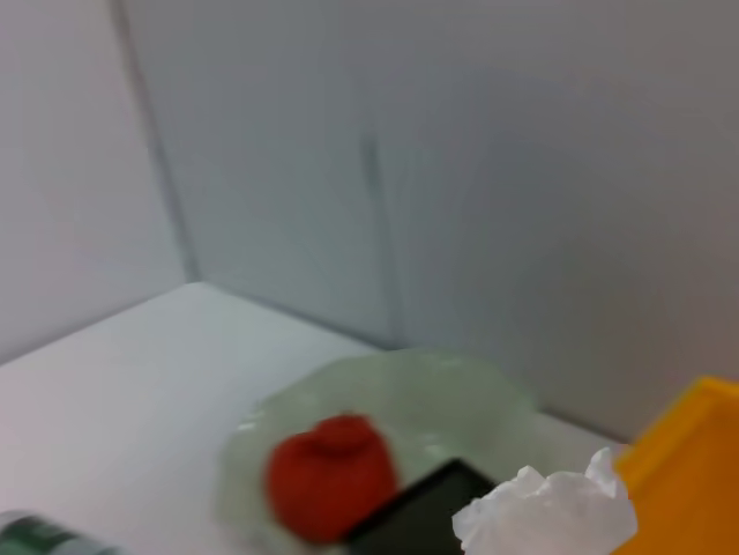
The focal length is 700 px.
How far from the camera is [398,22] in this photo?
520mm

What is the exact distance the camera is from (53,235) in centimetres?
84.7

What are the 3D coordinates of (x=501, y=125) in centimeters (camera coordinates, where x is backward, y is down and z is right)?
(-48.7, -10.7, 8.6)

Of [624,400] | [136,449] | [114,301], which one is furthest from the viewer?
[114,301]

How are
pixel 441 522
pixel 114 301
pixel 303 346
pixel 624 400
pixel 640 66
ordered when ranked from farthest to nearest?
pixel 114 301
pixel 303 346
pixel 624 400
pixel 640 66
pixel 441 522

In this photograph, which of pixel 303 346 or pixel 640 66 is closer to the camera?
pixel 640 66

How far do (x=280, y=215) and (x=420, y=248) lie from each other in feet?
0.693

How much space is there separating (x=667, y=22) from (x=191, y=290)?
70.7 cm

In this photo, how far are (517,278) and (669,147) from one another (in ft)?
0.523

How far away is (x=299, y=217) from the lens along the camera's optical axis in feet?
2.380

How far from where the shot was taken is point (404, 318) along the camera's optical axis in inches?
26.01

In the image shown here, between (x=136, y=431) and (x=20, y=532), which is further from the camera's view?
(x=136, y=431)

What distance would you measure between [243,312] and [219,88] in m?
0.260

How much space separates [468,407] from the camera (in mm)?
525

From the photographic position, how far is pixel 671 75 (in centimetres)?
38.9

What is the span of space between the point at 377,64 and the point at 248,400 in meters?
0.323

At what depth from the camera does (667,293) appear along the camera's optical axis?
1.457 feet

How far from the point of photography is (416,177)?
572 millimetres

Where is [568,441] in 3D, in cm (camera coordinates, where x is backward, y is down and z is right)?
(-52.5, 12.1, 14.3)

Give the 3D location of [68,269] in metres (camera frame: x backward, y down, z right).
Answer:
(-0.868, -0.011, -0.380)

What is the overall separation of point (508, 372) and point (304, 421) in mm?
174

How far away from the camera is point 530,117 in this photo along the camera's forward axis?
0.467 metres

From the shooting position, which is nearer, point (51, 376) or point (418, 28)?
point (418, 28)
